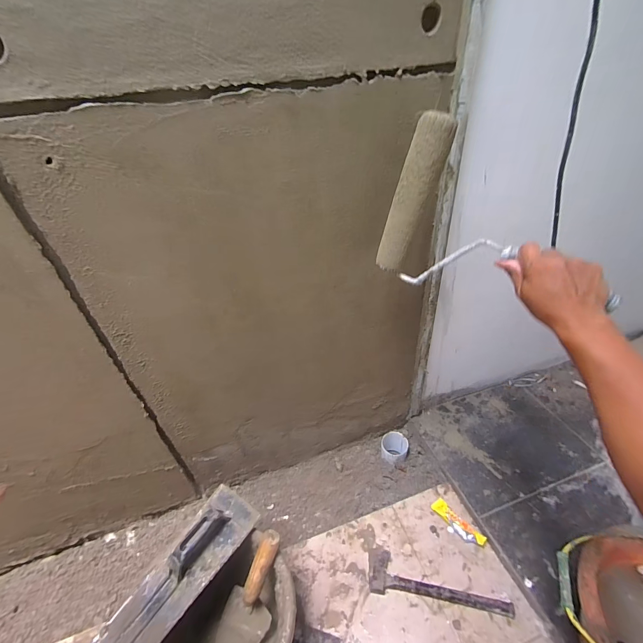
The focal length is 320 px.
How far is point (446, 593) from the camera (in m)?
0.653
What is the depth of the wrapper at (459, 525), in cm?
74.8
